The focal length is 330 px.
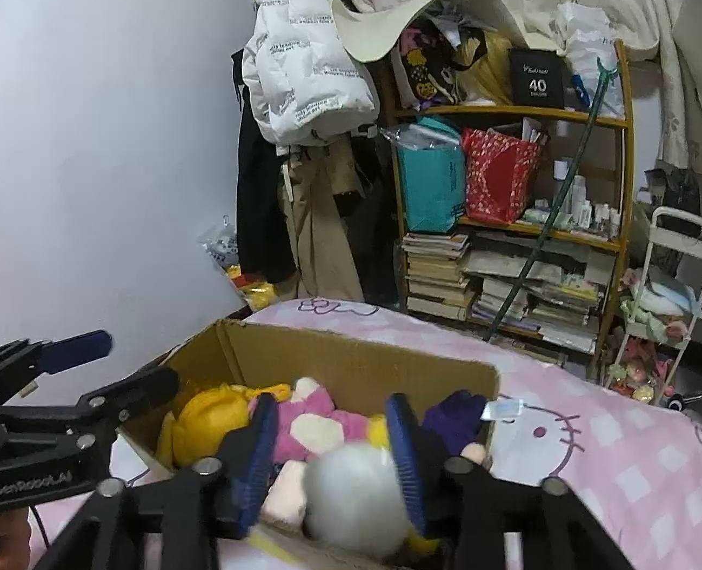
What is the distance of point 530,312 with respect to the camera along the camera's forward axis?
35.85 inches

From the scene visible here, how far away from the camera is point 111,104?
758 millimetres

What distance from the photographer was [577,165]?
62.2 centimetres

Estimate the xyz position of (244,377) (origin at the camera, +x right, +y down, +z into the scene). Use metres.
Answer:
(-0.109, 0.093, 0.319)

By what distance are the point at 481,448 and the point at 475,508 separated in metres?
0.10

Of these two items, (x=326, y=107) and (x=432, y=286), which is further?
(x=432, y=286)

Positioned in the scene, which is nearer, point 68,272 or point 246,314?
point 68,272

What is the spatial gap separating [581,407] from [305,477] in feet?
0.97

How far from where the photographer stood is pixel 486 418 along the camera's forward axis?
0.519ft

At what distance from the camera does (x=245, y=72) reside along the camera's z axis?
2.467 ft

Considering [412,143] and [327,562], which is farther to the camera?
[412,143]

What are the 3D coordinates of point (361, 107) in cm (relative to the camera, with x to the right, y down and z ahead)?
(2.7, -39.3, 66.4)

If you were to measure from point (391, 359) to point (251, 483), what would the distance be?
17.0 centimetres

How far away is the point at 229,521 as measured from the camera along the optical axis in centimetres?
5.7

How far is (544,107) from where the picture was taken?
0.65m

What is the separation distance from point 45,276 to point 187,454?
98.3 cm

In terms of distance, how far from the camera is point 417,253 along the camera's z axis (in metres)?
1.01
